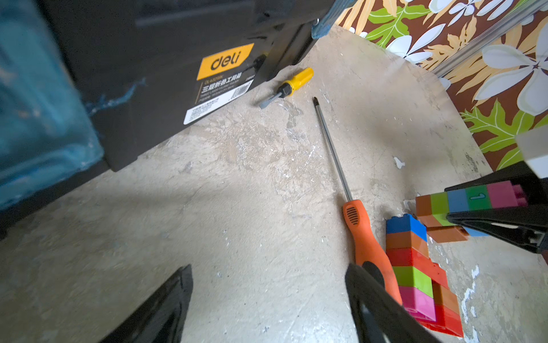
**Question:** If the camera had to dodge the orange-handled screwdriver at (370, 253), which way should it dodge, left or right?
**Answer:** Left

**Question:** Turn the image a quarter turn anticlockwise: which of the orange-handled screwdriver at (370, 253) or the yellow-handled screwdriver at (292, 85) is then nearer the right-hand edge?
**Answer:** The orange-handled screwdriver

